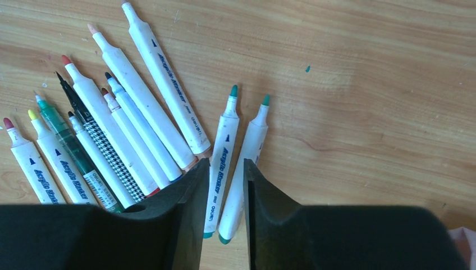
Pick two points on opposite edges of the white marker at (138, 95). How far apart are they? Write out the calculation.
Actual span ≈ 1.2 cm
Edge pixels: (133, 100), (148, 89)
Span in the image = √((148 − 133)² + (100 − 89)²) = 19 px
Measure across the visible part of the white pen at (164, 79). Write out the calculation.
Actual span ≈ 1.3 cm
Edge pixels: (156, 84), (175, 74)
Span in the image = √((175 − 156)² + (84 − 74)²) = 21 px
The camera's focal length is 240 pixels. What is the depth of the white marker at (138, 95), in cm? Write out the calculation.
Depth = focal length × actual span ÷ span in the image = 240 × 1.2 ÷ 19 = 15.2 cm
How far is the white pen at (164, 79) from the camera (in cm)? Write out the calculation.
Depth = focal length × actual span ÷ span in the image = 240 × 1.3 ÷ 21 = 14.9 cm
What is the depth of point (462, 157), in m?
0.157
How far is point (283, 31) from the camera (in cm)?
14.5
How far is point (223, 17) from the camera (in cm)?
14.5
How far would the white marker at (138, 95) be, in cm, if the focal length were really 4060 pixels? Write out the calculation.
Depth = focal length × actual span ÷ span in the image = 4060 × 1.2 ÷ 19 = 256.4 cm
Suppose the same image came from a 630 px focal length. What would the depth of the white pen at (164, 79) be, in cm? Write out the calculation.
Depth = focal length × actual span ÷ span in the image = 630 × 1.3 ÷ 21 = 39.0 cm
